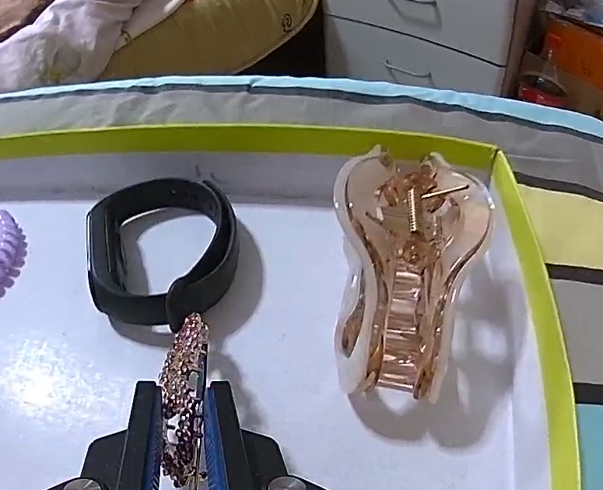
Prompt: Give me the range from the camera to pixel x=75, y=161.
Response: ~7 inches

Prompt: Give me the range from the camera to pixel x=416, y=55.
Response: ~34 inches

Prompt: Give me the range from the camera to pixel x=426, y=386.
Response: ~5 inches

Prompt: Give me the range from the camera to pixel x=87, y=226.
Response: ~6 inches

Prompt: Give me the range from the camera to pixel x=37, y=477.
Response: ~4 inches

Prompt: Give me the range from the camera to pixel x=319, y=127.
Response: ~7 inches

